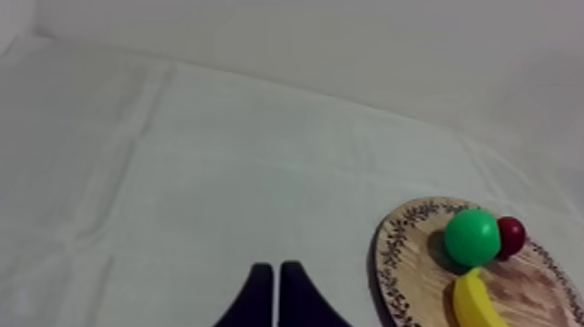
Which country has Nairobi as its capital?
Kenya
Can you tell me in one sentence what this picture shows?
A round, patterned board or plate holding a green object, a dark red object and a yellow banana-like object sits on a pale surface, with dark gripper tips at the bottom edge.
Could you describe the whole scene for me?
A pale, cloth-like surface fills most of the view, with a plain light wall behind it. On the right is a round, tan board or plate with a dark decorative border, holding green, dark red and yellow items that look like toy fruit. Two dark gripper tips poke in at the bottom edge.
Find the distance between the board located at 543,299 and the surface at 128,280. No need to be exact.
460 mm.
